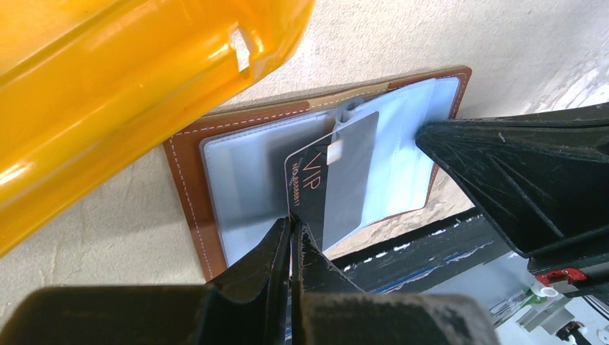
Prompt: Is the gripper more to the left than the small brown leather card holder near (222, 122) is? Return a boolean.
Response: false

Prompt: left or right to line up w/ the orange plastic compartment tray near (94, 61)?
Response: left

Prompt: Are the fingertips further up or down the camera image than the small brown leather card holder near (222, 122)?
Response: down

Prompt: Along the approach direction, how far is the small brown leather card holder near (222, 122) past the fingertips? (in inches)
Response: 0.5 in

